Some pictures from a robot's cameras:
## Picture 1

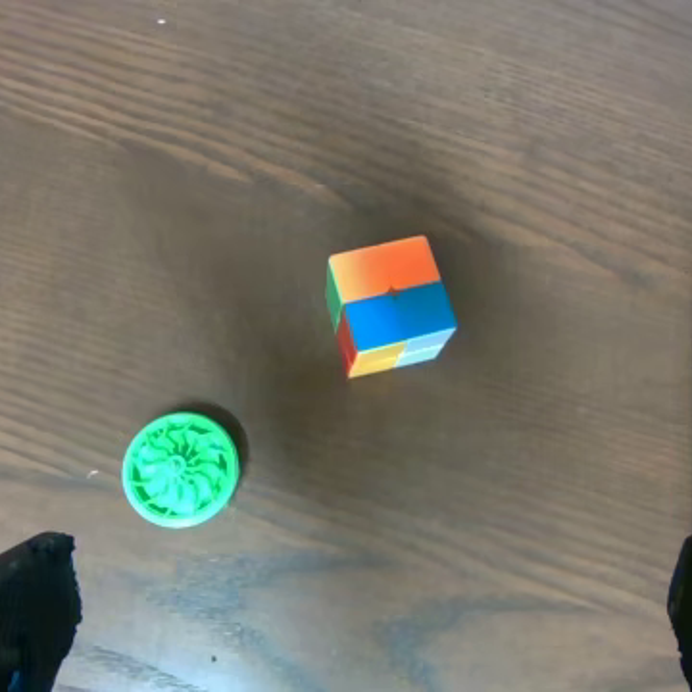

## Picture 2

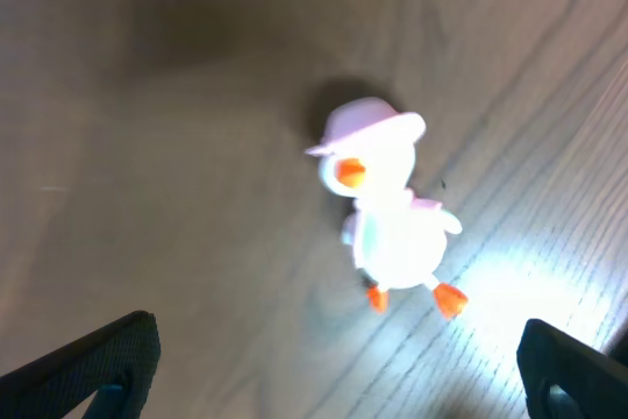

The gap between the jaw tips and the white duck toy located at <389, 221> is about 0.120 metres.
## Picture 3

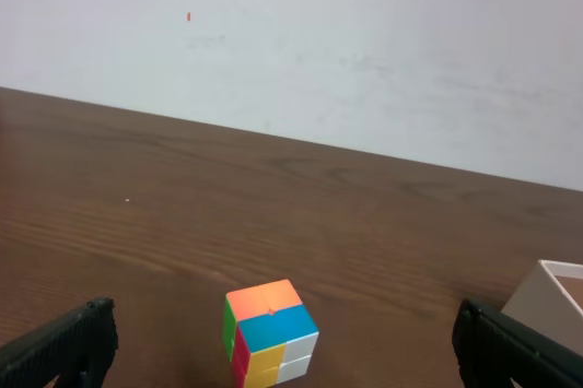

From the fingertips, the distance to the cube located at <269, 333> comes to 0.140 metres.
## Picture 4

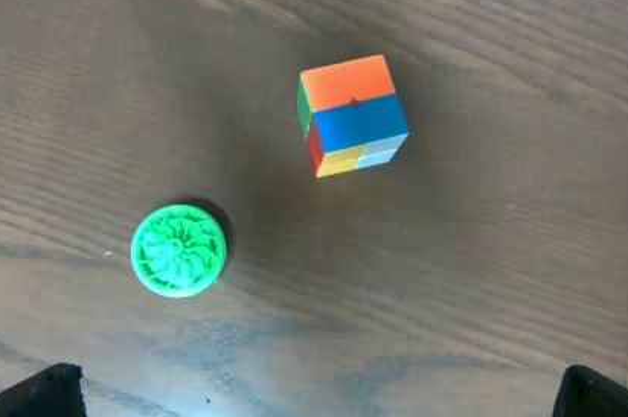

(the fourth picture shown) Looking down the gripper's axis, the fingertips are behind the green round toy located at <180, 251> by 0.165 metres.
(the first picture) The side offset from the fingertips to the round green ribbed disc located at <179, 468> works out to 0.084 metres left.
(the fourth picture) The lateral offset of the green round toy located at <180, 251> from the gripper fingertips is 0.073 metres left.
